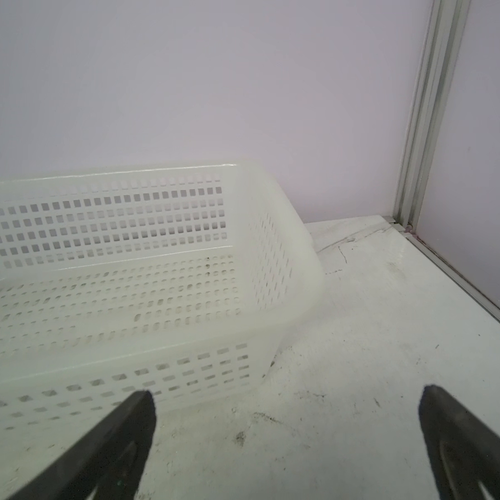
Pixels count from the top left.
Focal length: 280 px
How far are the pincers' tips from the white perforated basket near (106, 173)?
Answer: 31.9 centimeters.
